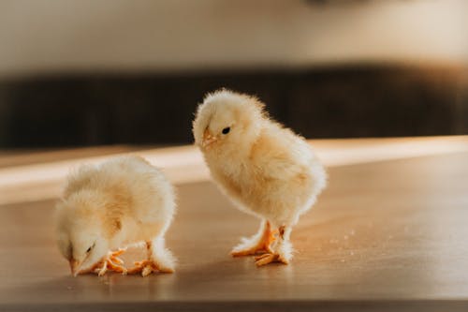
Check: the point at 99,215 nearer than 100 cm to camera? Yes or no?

yes

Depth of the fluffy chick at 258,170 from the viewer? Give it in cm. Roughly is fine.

around 56 cm

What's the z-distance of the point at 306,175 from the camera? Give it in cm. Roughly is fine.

around 58 cm

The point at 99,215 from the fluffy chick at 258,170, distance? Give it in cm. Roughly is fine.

around 9 cm

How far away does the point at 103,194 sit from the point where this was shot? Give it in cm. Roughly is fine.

around 54 cm

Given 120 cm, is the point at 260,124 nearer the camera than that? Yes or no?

yes

